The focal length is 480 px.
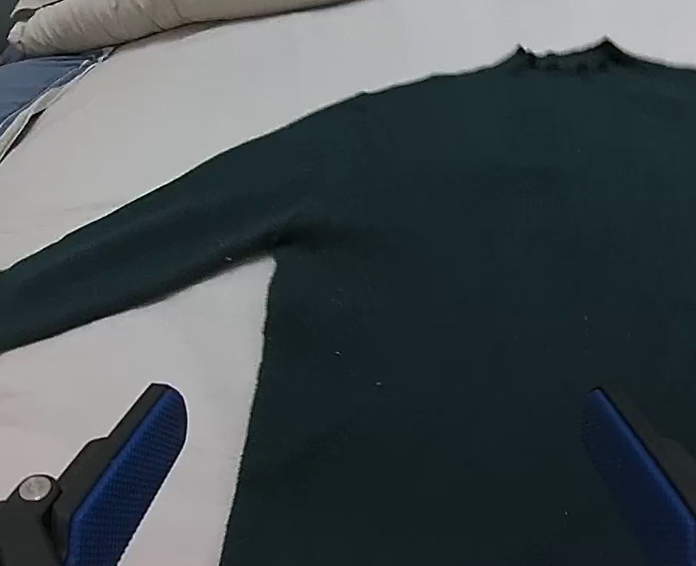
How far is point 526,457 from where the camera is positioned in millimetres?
180

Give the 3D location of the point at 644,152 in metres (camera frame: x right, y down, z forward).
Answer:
(0.204, -0.087, 0.276)

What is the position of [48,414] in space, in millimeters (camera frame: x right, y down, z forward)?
(-196, 90, 261)

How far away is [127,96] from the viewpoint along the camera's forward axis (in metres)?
0.575

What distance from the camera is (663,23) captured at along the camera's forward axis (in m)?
0.417

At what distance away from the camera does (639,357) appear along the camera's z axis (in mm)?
190

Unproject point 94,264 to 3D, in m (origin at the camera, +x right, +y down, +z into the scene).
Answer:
(-0.193, -0.010, 0.329)

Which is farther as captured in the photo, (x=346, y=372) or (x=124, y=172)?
(x=124, y=172)

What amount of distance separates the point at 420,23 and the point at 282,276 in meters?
0.403

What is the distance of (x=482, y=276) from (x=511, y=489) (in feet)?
0.371

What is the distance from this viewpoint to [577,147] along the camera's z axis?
0.294 meters

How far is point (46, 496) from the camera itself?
0.227 feet

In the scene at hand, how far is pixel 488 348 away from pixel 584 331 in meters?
0.048

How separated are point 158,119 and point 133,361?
0.330m

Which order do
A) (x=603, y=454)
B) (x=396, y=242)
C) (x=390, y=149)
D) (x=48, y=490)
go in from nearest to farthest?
1. (x=48, y=490)
2. (x=603, y=454)
3. (x=396, y=242)
4. (x=390, y=149)

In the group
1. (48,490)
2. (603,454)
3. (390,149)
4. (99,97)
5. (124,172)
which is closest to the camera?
(48,490)

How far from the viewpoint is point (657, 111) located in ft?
0.992

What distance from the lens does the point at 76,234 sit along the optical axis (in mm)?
376

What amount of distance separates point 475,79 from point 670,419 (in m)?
0.319

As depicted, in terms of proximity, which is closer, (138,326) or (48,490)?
(48,490)

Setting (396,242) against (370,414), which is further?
(396,242)

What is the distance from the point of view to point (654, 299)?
0.677ft

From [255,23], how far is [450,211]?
0.548 metres
